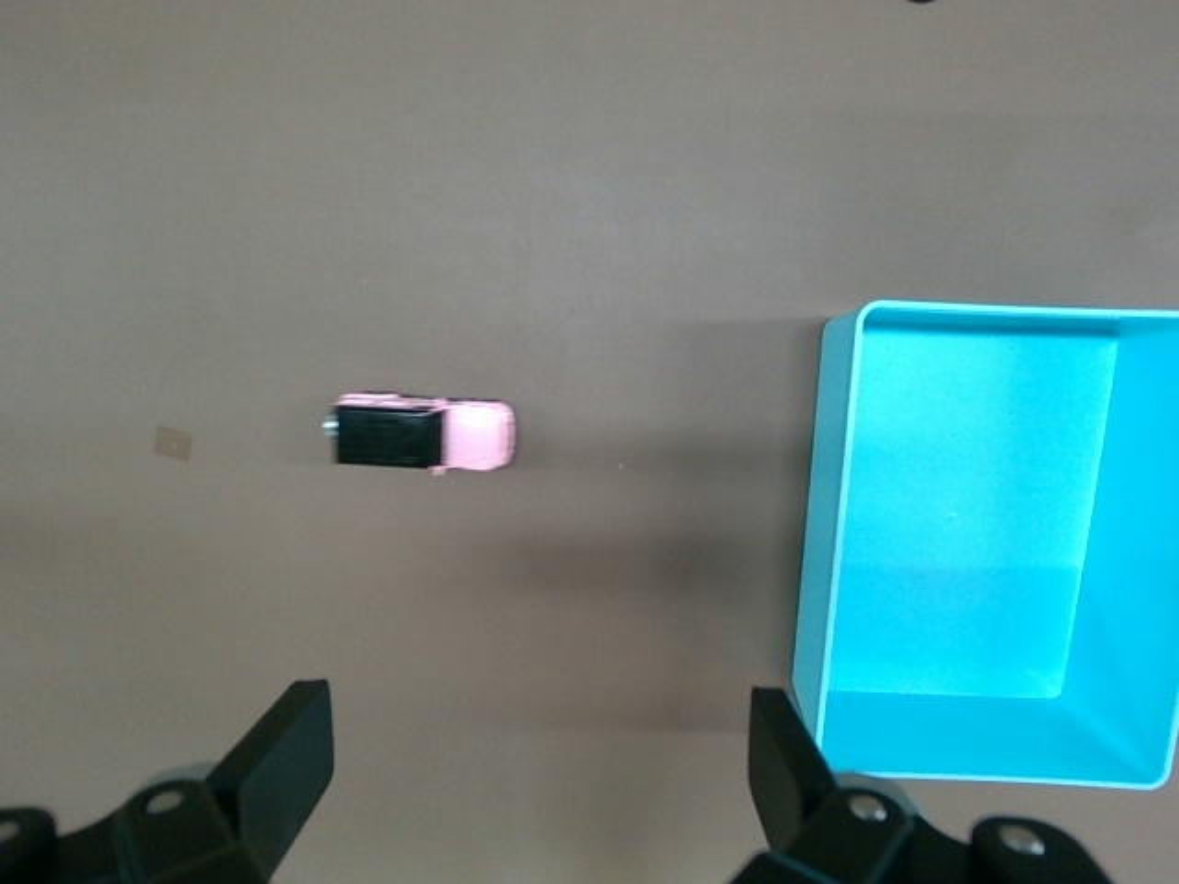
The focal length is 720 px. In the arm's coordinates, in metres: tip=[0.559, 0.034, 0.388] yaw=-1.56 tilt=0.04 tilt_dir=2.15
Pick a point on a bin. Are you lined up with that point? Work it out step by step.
Bin: pixel (820, 535)
Where the gripper would land: (592, 452)
Error right in the image ≈ 0.163 m
Error up in the image ≈ -0.054 m
Image right, in the arm's axes = (cos(yaw), sin(yaw)) = (cos(-1.56), sin(-1.56)) = (0.011, -1.000)
Image up, in the arm's axes = (-sin(yaw), cos(yaw)) = (1.000, 0.011)
Move = error right · image right + error up · image up = 0.163 · (0.011, -1.000) + (-0.054) · (1.000, 0.011) = (-0.052, -0.164) m
Target = tip + move = (0.559, 0.034) + (-0.052, -0.164) = (0.507, -0.130) m
Length of the move = √((-0.052)² + (-0.164)²) = 0.172 m
Lined up (within 0.02 m)? 0.172 ≥ 0.02, so no
